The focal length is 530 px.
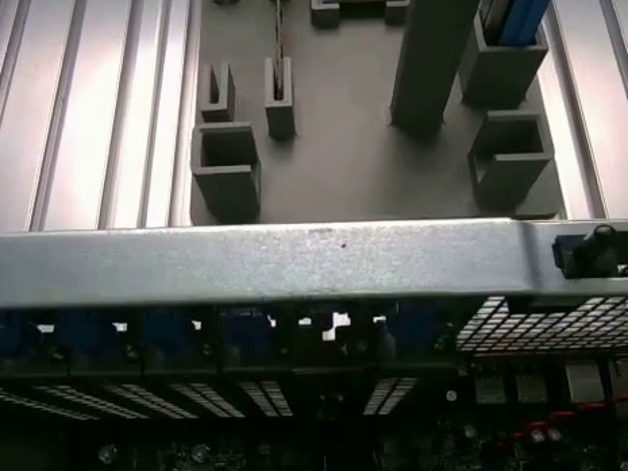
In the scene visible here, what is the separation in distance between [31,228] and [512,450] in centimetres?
27.9

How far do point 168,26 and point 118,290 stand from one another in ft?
1.04

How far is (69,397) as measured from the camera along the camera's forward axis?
0.17 metres

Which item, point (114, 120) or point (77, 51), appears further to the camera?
point (77, 51)

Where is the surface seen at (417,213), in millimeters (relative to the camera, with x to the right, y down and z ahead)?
(58, -12, 299)

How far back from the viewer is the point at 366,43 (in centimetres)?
35.4

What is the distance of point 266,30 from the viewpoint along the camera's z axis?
0.36m

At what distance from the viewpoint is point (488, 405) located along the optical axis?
0.23 metres

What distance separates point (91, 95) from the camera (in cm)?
34.7

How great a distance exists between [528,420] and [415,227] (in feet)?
0.54

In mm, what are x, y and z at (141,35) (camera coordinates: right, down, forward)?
(-117, -135, 371)

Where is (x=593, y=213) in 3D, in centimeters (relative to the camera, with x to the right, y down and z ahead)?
(15.8, -1.2, 29.8)

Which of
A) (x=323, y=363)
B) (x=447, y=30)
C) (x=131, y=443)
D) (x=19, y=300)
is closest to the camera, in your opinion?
(x=19, y=300)

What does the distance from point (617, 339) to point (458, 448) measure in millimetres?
81

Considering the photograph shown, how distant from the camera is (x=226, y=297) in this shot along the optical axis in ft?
0.34

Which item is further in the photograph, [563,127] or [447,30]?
[563,127]

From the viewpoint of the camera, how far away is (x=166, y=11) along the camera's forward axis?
38.2 cm

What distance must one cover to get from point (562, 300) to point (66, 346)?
120 millimetres

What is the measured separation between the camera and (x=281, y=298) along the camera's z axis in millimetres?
104

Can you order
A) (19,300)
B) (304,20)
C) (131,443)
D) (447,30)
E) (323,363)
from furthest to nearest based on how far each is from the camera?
1. (304,20)
2. (447,30)
3. (131,443)
4. (323,363)
5. (19,300)

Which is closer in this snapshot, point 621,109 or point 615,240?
point 615,240

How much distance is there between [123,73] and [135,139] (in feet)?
0.18

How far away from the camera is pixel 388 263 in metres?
0.10
